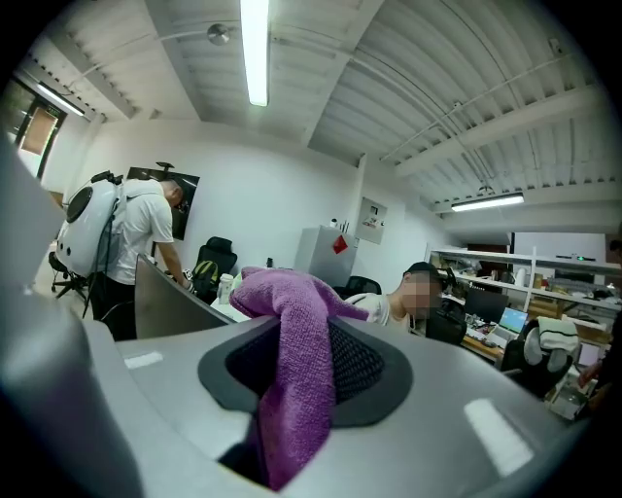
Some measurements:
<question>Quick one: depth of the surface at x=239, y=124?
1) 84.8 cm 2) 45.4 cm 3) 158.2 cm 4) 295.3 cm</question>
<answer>3)</answer>
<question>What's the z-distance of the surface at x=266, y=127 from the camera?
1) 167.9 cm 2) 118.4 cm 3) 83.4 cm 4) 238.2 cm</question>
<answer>1)</answer>
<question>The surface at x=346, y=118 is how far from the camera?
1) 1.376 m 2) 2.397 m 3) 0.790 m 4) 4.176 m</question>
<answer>1)</answer>
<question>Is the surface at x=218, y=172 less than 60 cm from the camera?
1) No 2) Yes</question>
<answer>1)</answer>
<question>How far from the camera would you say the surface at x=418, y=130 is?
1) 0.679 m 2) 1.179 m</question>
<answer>2)</answer>
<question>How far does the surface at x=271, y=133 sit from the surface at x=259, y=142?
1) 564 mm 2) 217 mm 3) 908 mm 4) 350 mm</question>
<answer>2)</answer>
